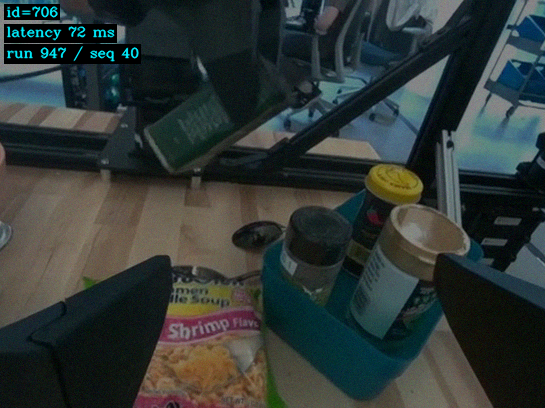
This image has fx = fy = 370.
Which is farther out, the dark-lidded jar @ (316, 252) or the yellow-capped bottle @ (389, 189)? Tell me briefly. The yellow-capped bottle is further away.
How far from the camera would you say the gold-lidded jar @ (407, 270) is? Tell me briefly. About 25.2 cm from the camera.
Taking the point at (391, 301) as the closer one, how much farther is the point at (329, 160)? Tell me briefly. Just about 26.7 cm.
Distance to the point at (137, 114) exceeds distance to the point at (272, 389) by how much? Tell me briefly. That's about 17.7 cm.
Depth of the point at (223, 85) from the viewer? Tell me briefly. The point at (223, 85) sits about 19.8 cm away.
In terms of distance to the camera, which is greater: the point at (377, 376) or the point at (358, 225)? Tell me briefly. The point at (358, 225) is farther.
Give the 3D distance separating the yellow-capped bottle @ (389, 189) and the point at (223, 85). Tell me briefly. That's roughly 17.9 cm.
